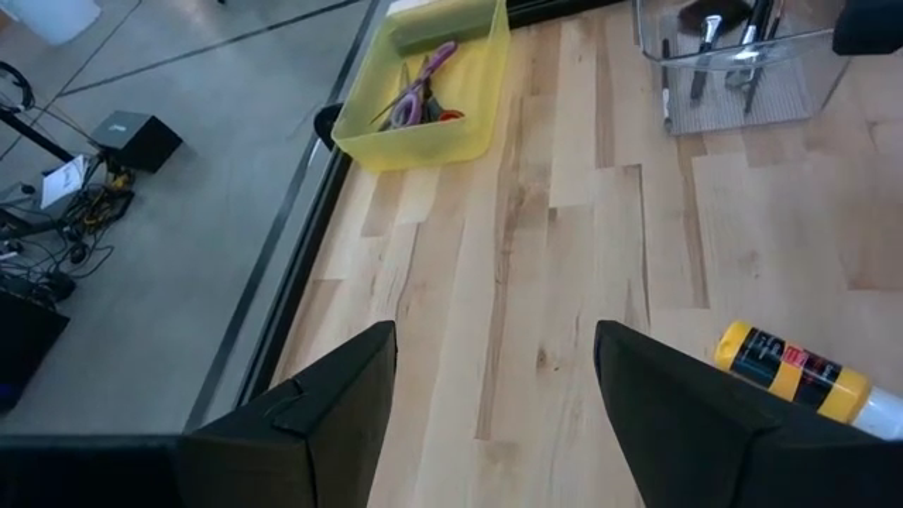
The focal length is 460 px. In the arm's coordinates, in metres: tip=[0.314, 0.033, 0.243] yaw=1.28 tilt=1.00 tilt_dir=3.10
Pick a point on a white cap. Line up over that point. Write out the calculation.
White cap: at (879, 418)
Where the gripper would land: (611, 490)
Gap right in the image: about 0.155 m
Gap up in the image: about 0.025 m
Image right, in the arm's axes = (cos(yaw), sin(yaw)) = (cos(1.28), sin(1.28)) = (0.287, 0.958)
Image up, in the arm's axes = (-sin(yaw), cos(yaw)) = (-0.958, 0.287)
Move = gap right * image right + gap up * image up = 0.155 * (0.287, 0.958) + 0.025 * (-0.958, 0.287) = (0.021, 0.156) m
Target = tip + move = (0.314, 0.033) + (0.021, 0.156) = (0.335, 0.189) m
Distance to move = sqrt(0.021^2 + 0.156^2) = 0.157 m
Lined up already (within 0.02 m)? 0.157 >= 0.02, so no
